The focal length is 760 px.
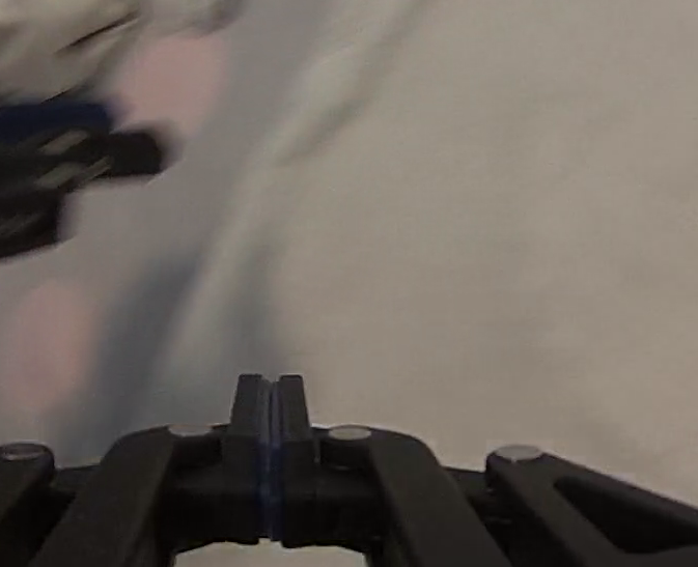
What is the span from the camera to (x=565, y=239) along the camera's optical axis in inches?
9.67

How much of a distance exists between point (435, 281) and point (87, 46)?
23.2cm

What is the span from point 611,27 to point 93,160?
180 mm

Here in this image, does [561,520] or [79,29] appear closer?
[561,520]

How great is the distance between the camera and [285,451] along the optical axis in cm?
10.0

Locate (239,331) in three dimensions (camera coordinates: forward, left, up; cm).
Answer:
(30.7, 4.3, -1.9)

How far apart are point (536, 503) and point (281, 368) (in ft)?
0.70

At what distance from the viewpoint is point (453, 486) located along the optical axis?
0.09 m

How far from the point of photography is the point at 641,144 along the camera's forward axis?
0.786 feet

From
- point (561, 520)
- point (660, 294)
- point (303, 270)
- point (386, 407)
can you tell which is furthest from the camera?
point (303, 270)

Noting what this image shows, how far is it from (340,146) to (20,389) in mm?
209

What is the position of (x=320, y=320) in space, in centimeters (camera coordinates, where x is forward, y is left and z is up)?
(28.7, 1.0, -1.4)

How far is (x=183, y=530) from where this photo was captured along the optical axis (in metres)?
0.09

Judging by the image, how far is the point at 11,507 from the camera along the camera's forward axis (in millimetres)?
75

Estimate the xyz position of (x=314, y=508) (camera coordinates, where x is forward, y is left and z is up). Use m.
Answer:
(0.092, 0.004, -0.027)

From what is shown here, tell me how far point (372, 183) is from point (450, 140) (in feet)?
0.11

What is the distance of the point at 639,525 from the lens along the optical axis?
0.08 m

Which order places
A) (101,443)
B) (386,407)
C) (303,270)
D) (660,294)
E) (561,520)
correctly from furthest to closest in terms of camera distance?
(101,443), (303,270), (386,407), (660,294), (561,520)

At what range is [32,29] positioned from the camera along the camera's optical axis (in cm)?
34.3

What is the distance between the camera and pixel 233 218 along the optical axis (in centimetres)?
32.5

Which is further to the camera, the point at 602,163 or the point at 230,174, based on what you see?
the point at 230,174

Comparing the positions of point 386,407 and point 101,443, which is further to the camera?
point 101,443
